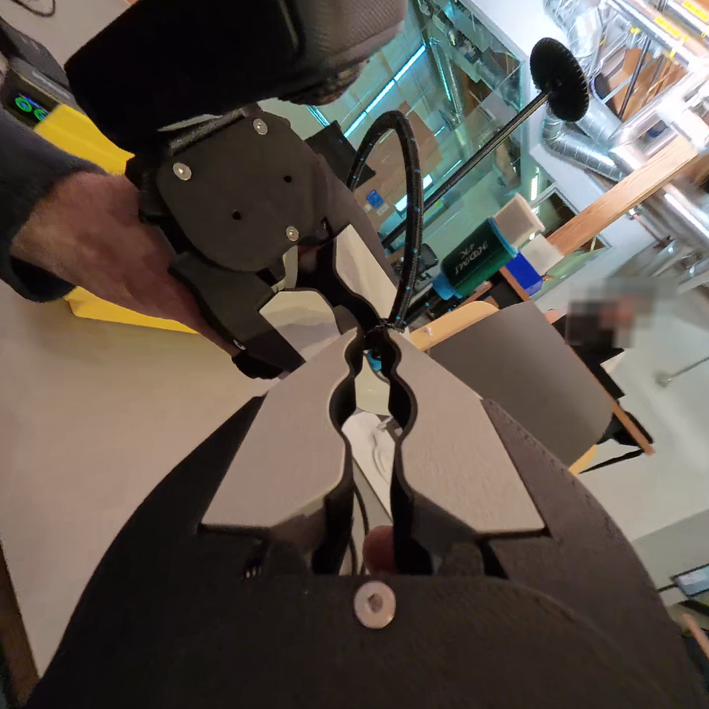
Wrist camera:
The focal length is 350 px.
depth of point (678, 561): 4.072 metres
estimated depth of point (65, 218): 0.161 metres
farther from viewpoint point (631, 536) vs point (215, 379): point (631, 536)
depth to point (333, 437): 0.082 metres
closer to camera (point (570, 680) vs point (707, 537)): point (570, 680)
